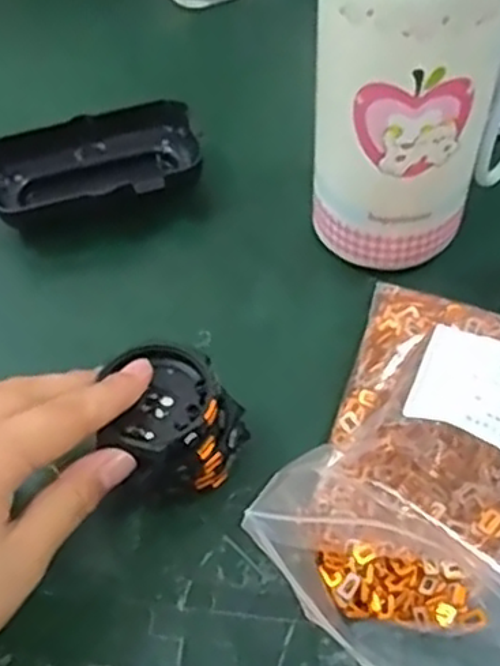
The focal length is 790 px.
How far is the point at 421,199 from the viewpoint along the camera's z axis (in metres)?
0.367

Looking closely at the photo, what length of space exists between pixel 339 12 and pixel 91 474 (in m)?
0.191

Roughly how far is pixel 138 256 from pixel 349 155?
124mm

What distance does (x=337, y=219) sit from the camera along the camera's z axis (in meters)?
0.394

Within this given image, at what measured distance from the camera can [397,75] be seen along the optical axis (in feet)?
1.040

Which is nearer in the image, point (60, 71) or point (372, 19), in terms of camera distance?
point (372, 19)

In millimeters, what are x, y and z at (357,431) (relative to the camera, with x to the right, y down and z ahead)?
(47, 43, 341)

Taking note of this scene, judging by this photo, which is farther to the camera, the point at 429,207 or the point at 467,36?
the point at 429,207

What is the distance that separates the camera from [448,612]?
0.983ft

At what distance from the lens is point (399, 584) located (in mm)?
306

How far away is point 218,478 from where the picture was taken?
13.08 inches

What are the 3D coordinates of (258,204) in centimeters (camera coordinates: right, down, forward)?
(0.5, -6.6, 44.7)

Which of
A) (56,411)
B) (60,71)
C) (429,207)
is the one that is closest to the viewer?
(56,411)

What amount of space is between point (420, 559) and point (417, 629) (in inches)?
1.13

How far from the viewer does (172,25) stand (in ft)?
1.715

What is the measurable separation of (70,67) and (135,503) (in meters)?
0.292

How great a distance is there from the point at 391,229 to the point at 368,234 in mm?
11

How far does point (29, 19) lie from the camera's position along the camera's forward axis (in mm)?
537

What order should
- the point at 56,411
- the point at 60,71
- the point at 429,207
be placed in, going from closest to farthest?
the point at 56,411, the point at 429,207, the point at 60,71

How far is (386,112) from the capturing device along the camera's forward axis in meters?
0.331

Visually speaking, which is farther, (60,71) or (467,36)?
(60,71)

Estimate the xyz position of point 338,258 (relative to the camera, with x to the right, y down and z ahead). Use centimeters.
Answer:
(4.5, -3.5, 41.4)

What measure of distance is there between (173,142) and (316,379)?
15.9 centimetres
